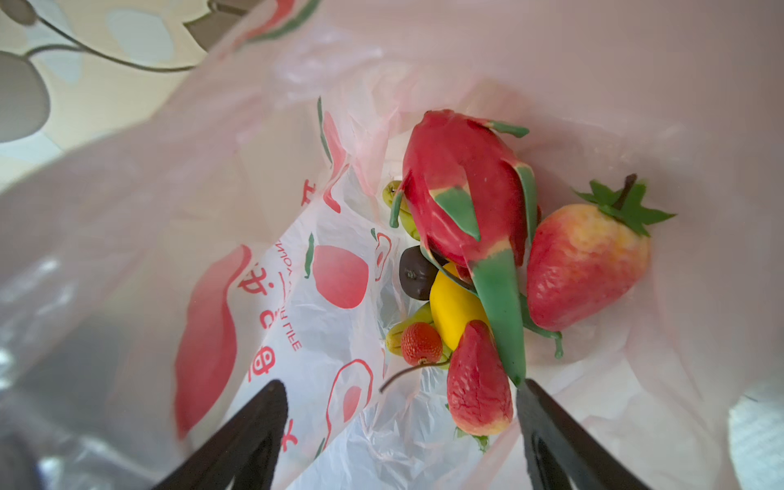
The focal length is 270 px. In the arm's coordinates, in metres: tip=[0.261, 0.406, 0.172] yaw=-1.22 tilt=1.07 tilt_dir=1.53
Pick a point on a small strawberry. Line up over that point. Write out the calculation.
Small strawberry: at (422, 344)
Spot straight below the gripper: (582, 317)
Error right in the image ≈ -0.128 m
Error up in the image ≈ -0.066 m
Image right, in the arm's axes = (cos(yaw), sin(yaw)) = (cos(-1.22), sin(-1.22)) = (0.344, -0.939)
Image up, in the arm's axes = (-sin(yaw), cos(yaw)) = (0.939, 0.344)
Move = error right × image right + error up × image up = -0.128 × (0.344, -0.939) + (-0.066) × (0.939, 0.344) = (-0.106, 0.097) m
Target = tip + move = (0.261, 0.406) + (-0.106, 0.097) = (0.155, 0.503) m
Length of the move = √((-0.106)² + 0.097²) = 0.144 m
Lined up to begin with (within 0.02 m)? 0.144 ≥ 0.02, so no
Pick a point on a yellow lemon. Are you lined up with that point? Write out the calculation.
Yellow lemon: at (452, 310)
Spot straight below the gripper: (582, 317)
Error right in the image ≈ -0.096 m
Error up in the image ≈ -0.024 m (as if seen from straight overhead; perspective puts the point's pixel above the landing spot)
Image right, in the arm's axes = (cos(yaw), sin(yaw)) = (cos(-1.22), sin(-1.22)) = (0.344, -0.939)
Image up, in the arm's axes = (-sin(yaw), cos(yaw)) = (0.939, 0.344)
Move = error right × image right + error up × image up = -0.096 × (0.344, -0.939) + (-0.024) × (0.939, 0.344) = (-0.056, 0.082) m
Target = tip + move = (0.261, 0.406) + (-0.056, 0.082) = (0.205, 0.488) m
Length of the move = √((-0.056)² + 0.082²) = 0.099 m
Lined up (within 0.02 m)? 0.099 ≥ 0.02, so no
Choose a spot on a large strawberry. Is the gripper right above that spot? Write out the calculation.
Large strawberry: at (586, 271)
Spot straight below the gripper: (582, 317)
Error right in the image ≈ 0.007 m
Error up in the image ≈ 0.028 m
Image right, in the arm's axes = (cos(yaw), sin(yaw)) = (cos(-1.22), sin(-1.22)) = (0.344, -0.939)
Image up, in the arm's axes = (-sin(yaw), cos(yaw)) = (0.939, 0.344)
Move = error right × image right + error up × image up = 0.007 × (0.344, -0.939) + 0.028 × (0.939, 0.344) = (0.029, 0.003) m
Target = tip + move = (0.261, 0.406) + (0.029, 0.003) = (0.290, 0.409) m
Length of the move = √(0.029² + 0.003²) = 0.029 m
Lined up (within 0.02 m)? 0.029 ≥ 0.02, so no
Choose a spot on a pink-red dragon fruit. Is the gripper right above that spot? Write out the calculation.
Pink-red dragon fruit: at (462, 199)
Spot straight below the gripper: (582, 317)
Error right in the image ≈ -0.054 m
Error up in the image ≈ 0.064 m
Image right, in the arm's axes = (cos(yaw), sin(yaw)) = (cos(-1.22), sin(-1.22)) = (0.344, -0.939)
Image up, in the arm's axes = (-sin(yaw), cos(yaw)) = (0.939, 0.344)
Move = error right × image right + error up × image up = -0.054 × (0.344, -0.939) + 0.064 × (0.939, 0.344) = (0.042, 0.073) m
Target = tip + move = (0.261, 0.406) + (0.042, 0.073) = (0.303, 0.479) m
Length of the move = √(0.042² + 0.073²) = 0.084 m
Lined up (within 0.02 m)? 0.084 ≥ 0.02, so no
